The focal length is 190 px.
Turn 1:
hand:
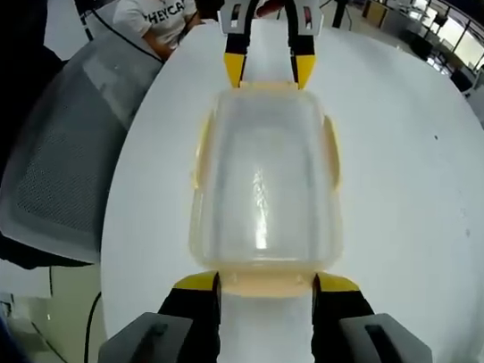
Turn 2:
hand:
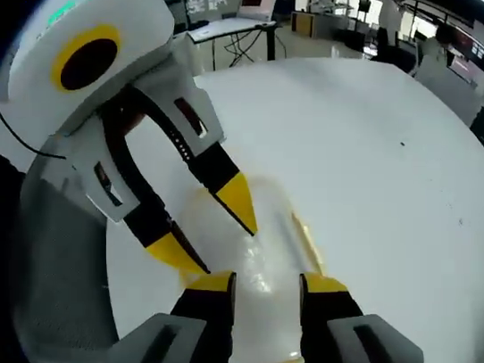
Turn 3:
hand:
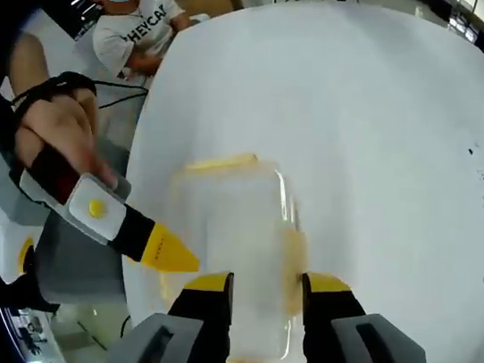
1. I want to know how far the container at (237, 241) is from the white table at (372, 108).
24.3 cm
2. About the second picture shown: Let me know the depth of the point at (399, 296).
14.1 cm
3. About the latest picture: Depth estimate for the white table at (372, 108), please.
19.5 cm
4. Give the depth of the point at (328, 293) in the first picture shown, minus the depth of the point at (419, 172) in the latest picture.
-8.0 cm
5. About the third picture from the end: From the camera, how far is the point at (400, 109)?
25.7 cm
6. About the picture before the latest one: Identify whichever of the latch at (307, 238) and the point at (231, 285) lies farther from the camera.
The latch at (307, 238)
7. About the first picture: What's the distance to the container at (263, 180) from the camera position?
19.2 cm
